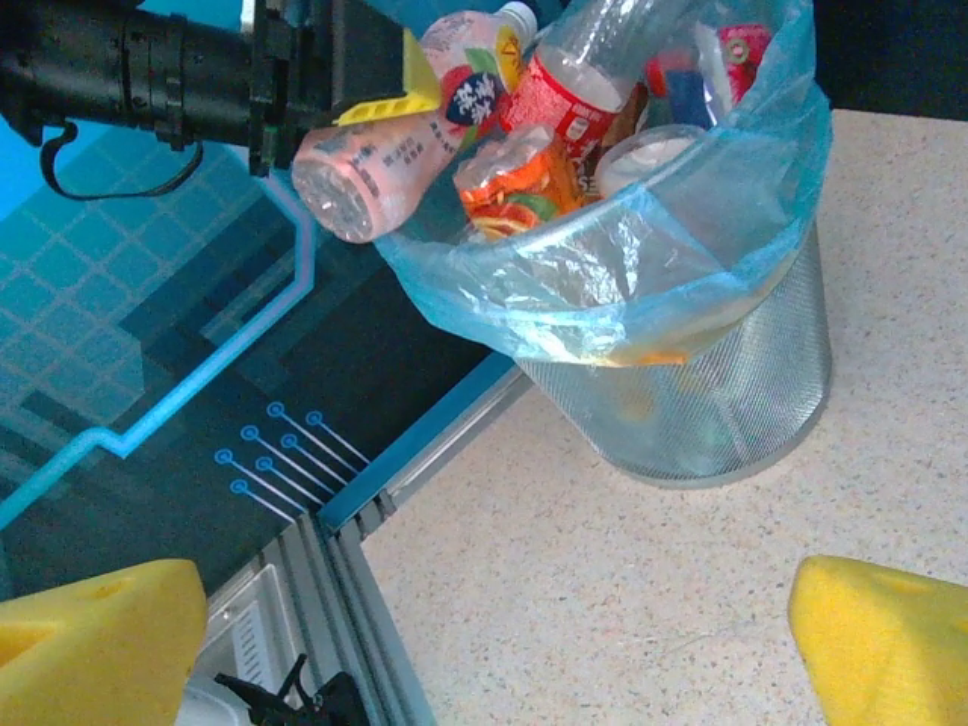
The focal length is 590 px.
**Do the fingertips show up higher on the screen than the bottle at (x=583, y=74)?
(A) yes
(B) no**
(B) no

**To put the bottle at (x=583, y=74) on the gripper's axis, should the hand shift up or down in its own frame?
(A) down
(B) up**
(B) up

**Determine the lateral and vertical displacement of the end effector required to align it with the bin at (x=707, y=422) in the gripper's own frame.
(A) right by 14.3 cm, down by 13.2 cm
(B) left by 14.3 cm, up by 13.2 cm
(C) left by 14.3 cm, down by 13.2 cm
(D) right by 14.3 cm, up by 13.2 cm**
(A) right by 14.3 cm, down by 13.2 cm

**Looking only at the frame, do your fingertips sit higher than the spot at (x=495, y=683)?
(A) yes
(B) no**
(A) yes

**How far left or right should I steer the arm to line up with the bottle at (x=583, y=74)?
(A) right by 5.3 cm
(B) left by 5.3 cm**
(A) right by 5.3 cm

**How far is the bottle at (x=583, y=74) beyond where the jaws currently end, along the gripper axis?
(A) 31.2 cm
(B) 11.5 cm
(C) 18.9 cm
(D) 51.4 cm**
(A) 31.2 cm

